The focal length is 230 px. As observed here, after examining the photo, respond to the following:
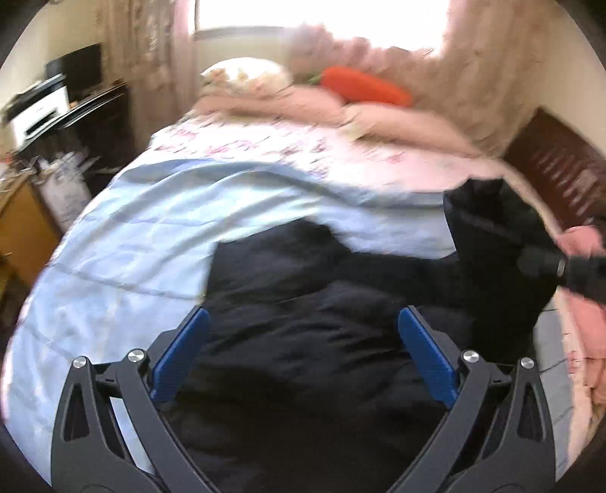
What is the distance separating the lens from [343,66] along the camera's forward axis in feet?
3.07

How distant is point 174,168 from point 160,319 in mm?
407

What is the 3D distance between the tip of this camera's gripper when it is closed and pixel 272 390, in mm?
104

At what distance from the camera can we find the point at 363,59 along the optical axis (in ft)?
2.93

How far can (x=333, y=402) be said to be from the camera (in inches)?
6.52

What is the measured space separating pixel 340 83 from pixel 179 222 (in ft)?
3.19

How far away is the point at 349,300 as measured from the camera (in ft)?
0.82

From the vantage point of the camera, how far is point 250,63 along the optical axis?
30.42 inches

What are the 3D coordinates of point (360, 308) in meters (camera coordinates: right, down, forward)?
(0.062, 0.073, 0.241)

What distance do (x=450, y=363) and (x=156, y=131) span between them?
167.1cm

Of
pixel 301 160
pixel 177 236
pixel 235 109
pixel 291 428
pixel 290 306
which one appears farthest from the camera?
pixel 235 109

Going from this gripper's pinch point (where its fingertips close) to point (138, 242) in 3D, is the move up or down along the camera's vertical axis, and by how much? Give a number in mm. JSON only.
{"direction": "up", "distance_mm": 33}

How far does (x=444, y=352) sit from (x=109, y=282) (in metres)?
0.47

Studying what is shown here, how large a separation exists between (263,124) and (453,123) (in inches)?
43.07

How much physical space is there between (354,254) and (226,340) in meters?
0.23

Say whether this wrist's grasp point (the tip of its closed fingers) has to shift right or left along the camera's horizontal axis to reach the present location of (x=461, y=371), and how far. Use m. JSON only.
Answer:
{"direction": "right", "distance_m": 0.056}

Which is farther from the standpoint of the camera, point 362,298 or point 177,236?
point 177,236

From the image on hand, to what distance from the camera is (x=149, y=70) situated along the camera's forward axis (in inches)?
32.60

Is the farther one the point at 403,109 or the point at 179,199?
the point at 403,109

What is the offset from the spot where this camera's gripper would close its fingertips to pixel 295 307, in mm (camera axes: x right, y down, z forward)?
(-7, 34, 105)

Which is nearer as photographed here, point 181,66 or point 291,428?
point 291,428

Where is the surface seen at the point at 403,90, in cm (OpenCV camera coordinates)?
(54.1, -80.9, 97.1)

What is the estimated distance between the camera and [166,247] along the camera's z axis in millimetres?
372

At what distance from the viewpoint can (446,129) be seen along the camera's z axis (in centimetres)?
89.3

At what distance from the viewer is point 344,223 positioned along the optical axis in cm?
47.3

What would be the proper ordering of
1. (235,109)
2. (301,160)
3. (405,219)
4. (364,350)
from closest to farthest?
(364,350), (405,219), (301,160), (235,109)

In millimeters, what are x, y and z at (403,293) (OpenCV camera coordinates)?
(151, 78, 322)
